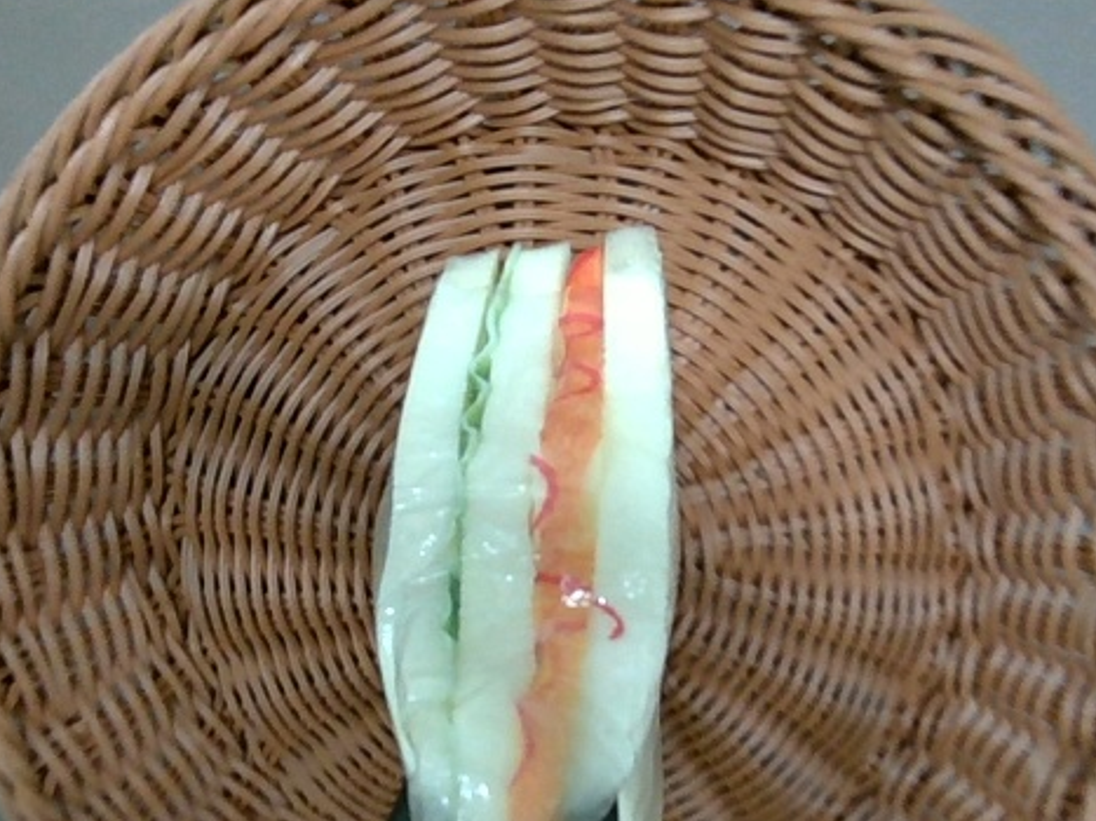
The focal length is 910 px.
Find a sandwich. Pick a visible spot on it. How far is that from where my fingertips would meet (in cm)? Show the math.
Where the fingertips would meet: at (518, 798), depth ~ 16.3 cm
Sandwich: at (524, 636), depth ~ 13.4 cm
Forward = object depth - fingertip depth = 13.4 - 16.3 = -2.9 cm
Right of the fingertips ~ 0.3 cm
Down from the fingertips ~ -3.3 cm
Total distance = sqrt(forward**2 + right**2 + down**2) = sqrt((-2.9)**2 + 0.3**2 + (-3.3)**2) = 4.4 cm
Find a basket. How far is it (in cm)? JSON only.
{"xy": [134, 399], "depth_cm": 23.5}
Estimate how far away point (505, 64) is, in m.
0.209
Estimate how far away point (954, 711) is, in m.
0.244
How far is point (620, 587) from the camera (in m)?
0.137
